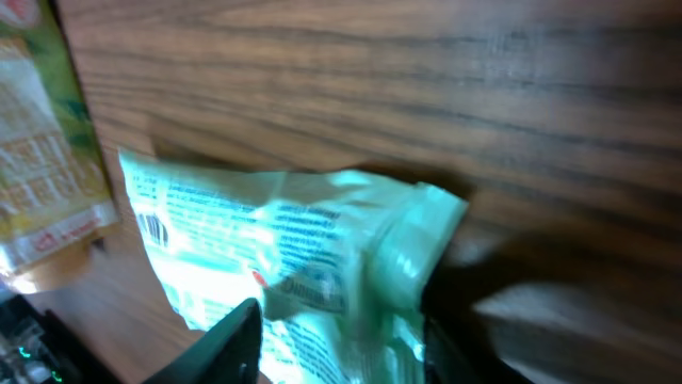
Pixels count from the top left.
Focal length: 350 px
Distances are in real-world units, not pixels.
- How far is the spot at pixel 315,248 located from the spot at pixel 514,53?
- Around 0.058 metres.
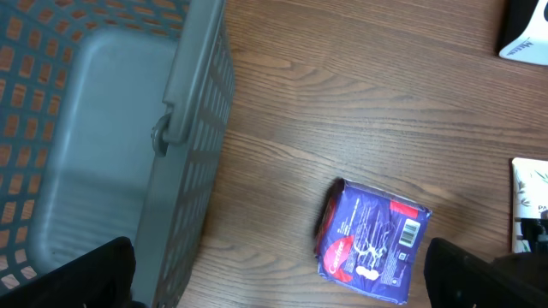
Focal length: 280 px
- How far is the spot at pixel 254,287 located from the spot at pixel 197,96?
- Around 0.353 metres.
